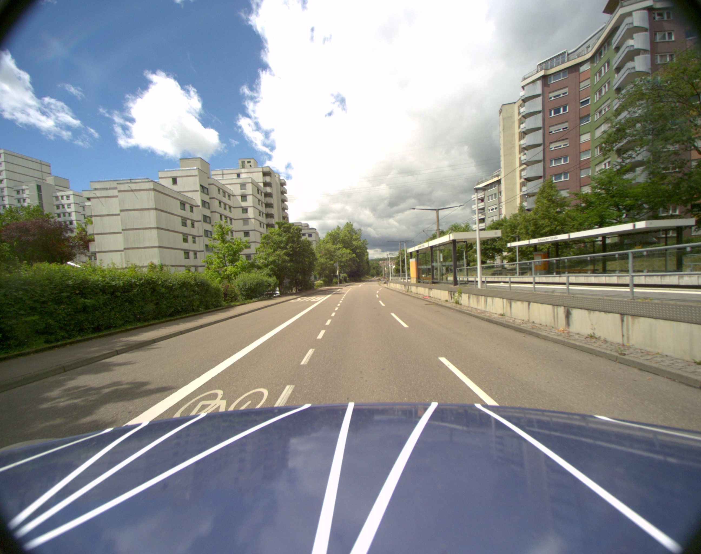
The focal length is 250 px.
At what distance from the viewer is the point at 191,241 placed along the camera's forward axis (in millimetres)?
43198

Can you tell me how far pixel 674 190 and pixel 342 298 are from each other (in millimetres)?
30531

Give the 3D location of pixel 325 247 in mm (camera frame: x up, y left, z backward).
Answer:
(6133, 5081, -47624)

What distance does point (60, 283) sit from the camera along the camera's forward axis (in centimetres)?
668

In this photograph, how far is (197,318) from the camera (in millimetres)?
11183

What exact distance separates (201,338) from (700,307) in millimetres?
11275

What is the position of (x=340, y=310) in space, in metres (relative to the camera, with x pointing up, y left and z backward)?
(-1.63, 0.61, -12.99)

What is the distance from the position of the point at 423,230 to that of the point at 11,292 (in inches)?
1199

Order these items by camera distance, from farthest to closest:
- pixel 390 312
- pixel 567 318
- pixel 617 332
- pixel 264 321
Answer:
1. pixel 390 312
2. pixel 264 321
3. pixel 567 318
4. pixel 617 332

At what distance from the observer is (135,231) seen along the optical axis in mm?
35838

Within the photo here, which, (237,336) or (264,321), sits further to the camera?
(264,321)

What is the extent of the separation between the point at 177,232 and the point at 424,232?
38.4 metres

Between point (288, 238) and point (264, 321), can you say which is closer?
point (264, 321)

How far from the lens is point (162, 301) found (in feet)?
31.7

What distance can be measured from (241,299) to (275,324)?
1013cm

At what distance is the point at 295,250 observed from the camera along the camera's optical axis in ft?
80.3

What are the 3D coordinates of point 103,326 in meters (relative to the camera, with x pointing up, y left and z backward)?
(-1.41, 7.58, -7.53)

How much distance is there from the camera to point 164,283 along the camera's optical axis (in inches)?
388

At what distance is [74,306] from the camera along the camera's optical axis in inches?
264

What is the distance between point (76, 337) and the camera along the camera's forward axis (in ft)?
22.8

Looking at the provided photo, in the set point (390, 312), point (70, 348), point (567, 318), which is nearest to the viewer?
point (567, 318)

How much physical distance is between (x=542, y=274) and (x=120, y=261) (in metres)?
54.9

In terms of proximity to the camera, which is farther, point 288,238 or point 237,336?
point 288,238
